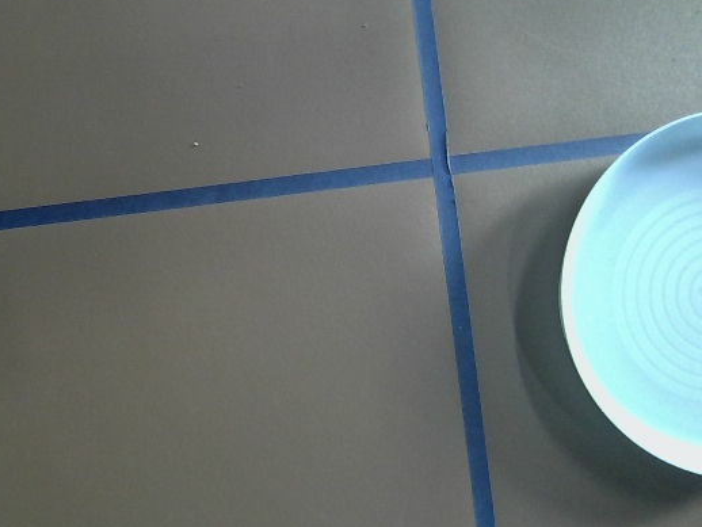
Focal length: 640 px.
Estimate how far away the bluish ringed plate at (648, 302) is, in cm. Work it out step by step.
Actual size ≈ 14.9 cm
Edge pixels: (630, 148), (630, 439)
Apparent size = 439 - 148 = 291 px
Distance = focal length · actual size / apparent size = 640 · 14.9 / 291 = 32.8 cm
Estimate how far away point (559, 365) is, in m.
0.342
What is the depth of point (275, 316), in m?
0.344
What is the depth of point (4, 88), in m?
0.347
